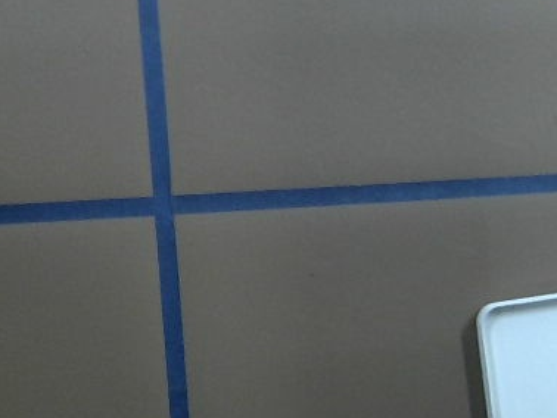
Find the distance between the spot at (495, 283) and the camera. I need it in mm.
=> 356 millimeters
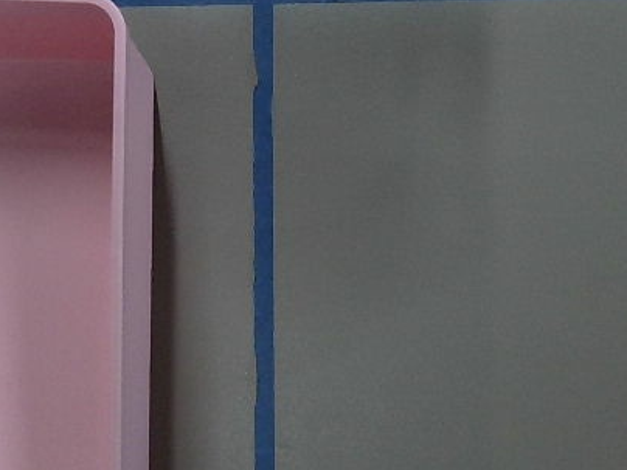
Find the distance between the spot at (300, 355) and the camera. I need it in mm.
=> 368 millimeters
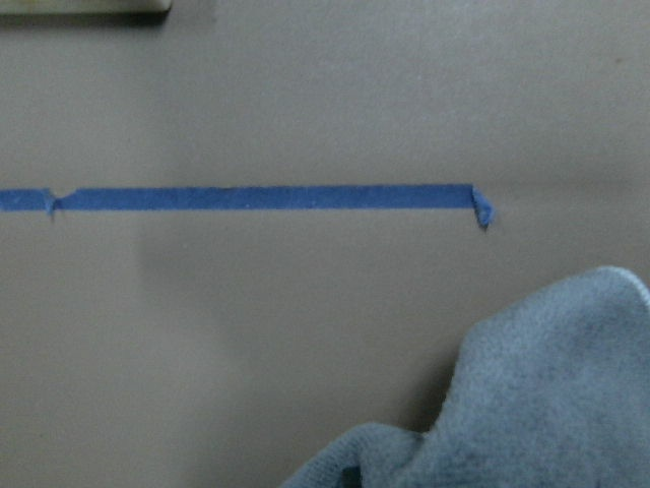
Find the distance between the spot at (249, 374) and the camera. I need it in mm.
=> 199 millimeters
